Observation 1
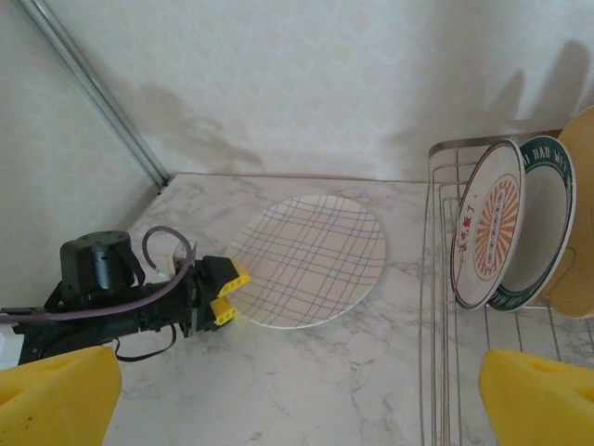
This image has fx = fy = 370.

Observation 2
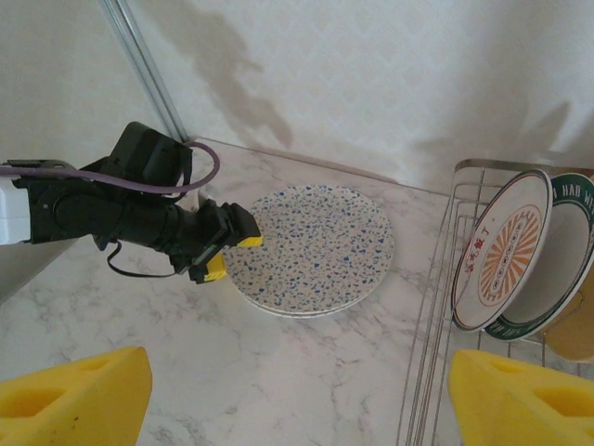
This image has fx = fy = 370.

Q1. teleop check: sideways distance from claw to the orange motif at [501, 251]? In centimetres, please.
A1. Right: 21.6 cm

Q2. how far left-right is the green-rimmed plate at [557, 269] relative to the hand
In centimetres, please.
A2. Right: 22.3 cm

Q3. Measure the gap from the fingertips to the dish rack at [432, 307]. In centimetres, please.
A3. 40.5 cm

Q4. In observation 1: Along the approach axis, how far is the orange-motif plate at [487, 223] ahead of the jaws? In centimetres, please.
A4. 29.3 cm

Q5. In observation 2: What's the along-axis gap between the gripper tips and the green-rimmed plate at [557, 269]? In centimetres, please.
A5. 20.3 cm

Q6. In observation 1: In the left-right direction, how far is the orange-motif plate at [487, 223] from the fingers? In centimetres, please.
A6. Right: 20.4 cm

